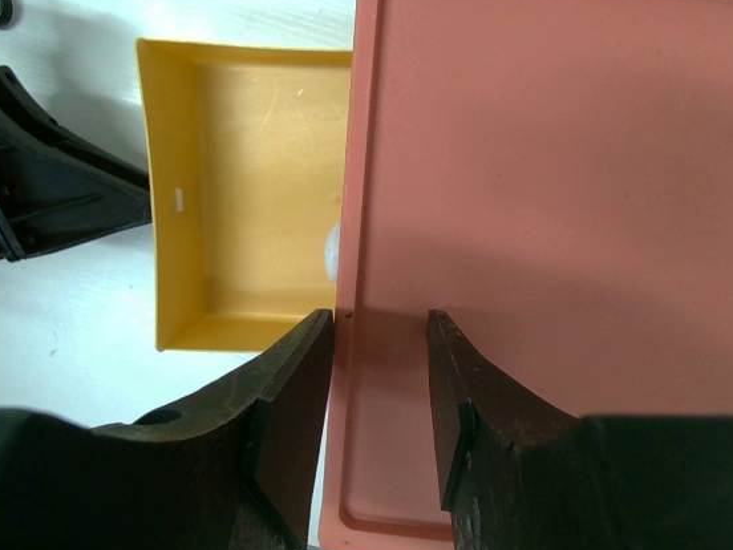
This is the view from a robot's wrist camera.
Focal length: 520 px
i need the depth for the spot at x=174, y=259 Roughly 33.2cm from the viewpoint.
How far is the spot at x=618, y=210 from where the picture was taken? Roughly 13.8cm from the viewpoint.
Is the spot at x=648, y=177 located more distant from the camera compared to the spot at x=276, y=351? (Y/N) Y
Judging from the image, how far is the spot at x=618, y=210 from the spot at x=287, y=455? It comes to 10.6cm.
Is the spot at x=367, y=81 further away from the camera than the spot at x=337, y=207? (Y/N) N
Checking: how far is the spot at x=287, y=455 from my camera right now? Approximately 10.1cm.
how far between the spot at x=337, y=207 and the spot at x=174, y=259 Somewhere around 11.0cm.
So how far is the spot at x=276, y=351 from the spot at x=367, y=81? They're about 7.2cm apart.
